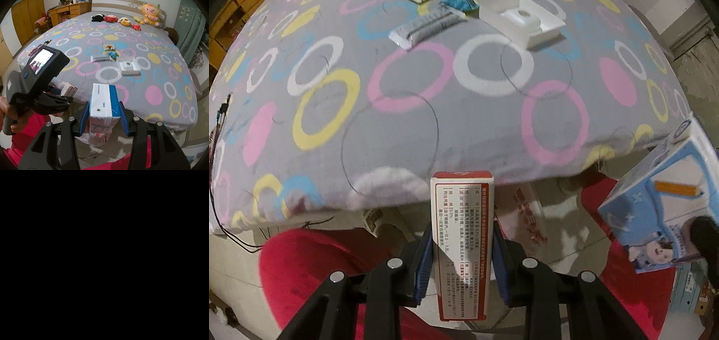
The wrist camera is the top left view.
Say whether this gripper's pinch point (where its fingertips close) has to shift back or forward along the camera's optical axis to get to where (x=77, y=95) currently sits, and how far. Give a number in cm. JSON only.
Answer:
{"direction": "forward", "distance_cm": 17.9}

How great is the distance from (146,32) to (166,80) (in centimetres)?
75.5

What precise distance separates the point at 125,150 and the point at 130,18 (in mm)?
1969

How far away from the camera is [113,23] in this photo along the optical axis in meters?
0.792

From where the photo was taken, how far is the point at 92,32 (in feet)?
1.961

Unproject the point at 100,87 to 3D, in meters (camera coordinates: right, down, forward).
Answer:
(-0.006, 0.006, 0.129)

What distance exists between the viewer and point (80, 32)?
59.2 centimetres

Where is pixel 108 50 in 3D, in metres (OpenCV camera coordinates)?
(0.026, -0.200, 0.448)

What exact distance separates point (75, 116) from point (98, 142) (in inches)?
16.66

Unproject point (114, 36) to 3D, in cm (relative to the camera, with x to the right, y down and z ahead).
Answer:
(8.2, -38.2, 56.4)

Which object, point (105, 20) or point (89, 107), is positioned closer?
point (89, 107)

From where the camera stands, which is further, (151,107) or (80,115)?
(151,107)

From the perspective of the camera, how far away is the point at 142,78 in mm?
351

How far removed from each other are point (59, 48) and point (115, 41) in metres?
0.395

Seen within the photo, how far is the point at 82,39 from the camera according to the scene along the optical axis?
1.704 feet

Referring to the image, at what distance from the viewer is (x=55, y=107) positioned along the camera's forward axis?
0.359 ft

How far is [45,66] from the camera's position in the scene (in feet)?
0.282

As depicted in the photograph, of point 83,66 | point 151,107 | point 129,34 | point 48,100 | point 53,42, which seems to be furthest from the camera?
point 129,34

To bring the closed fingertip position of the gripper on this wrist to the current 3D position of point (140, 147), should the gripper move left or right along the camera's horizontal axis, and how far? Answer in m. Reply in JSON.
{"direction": "right", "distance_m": 0.025}

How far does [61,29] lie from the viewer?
68.2 cm

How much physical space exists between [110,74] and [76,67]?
164mm

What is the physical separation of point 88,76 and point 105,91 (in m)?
0.230

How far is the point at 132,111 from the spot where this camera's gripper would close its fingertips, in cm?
19.0

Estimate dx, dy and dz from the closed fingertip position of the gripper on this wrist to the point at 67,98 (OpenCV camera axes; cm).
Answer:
(-9.3, 0.0, 5.4)

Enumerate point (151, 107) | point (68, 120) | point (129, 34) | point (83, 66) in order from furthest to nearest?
1. point (129, 34)
2. point (83, 66)
3. point (151, 107)
4. point (68, 120)

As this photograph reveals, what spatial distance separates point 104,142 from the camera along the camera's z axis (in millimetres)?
380

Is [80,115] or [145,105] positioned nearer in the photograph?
[80,115]
